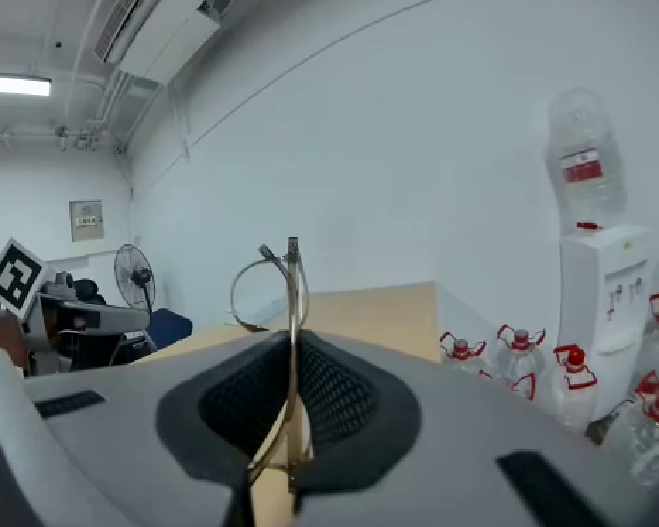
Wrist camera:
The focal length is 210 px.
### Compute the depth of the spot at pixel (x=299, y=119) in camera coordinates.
Around 105.0 cm

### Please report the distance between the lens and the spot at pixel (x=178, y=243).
Around 182.9 cm

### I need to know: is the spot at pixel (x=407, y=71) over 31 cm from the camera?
Yes

